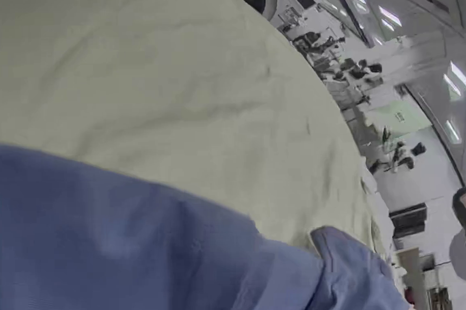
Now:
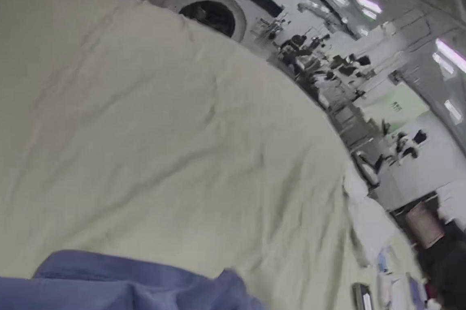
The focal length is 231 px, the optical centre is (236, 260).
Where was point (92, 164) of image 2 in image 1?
[166, 66]
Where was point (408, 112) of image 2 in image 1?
[410, 124]
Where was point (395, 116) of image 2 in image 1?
[397, 126]
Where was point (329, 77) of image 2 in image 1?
[337, 77]
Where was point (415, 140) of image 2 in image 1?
[413, 151]
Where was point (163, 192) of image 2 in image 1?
[238, 123]
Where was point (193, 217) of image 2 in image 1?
[266, 159]
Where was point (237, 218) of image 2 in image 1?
[298, 175]
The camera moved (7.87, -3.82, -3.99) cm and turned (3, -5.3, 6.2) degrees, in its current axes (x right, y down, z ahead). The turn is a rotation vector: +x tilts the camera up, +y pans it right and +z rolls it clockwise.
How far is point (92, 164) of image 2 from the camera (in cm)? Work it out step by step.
In image 1: (166, 66)
Lens distortion: too large to triangulate
Depth: about 17.2 cm
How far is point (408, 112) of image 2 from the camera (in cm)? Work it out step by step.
In image 1: (410, 124)
Lens distortion: too large to triangulate
Depth: about 321.0 cm
